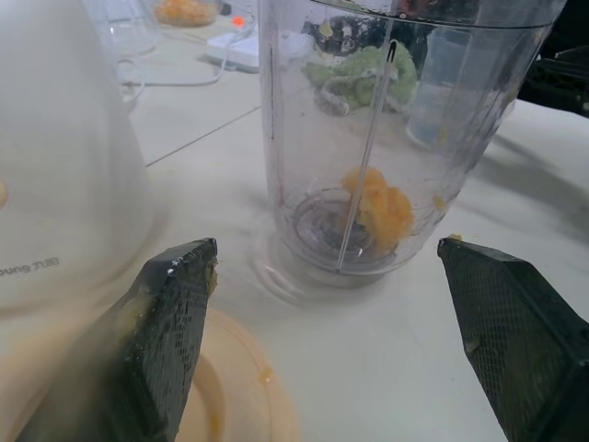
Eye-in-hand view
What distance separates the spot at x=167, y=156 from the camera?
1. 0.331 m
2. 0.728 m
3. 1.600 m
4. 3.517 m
1
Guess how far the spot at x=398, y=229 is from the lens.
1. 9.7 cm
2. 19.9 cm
2
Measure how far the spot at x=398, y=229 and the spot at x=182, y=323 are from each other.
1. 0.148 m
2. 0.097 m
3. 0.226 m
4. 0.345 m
1
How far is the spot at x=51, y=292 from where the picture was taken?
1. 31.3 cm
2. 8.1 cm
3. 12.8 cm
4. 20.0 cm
4
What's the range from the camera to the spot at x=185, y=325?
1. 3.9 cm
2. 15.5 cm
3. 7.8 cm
3
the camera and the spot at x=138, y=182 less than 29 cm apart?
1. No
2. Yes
2
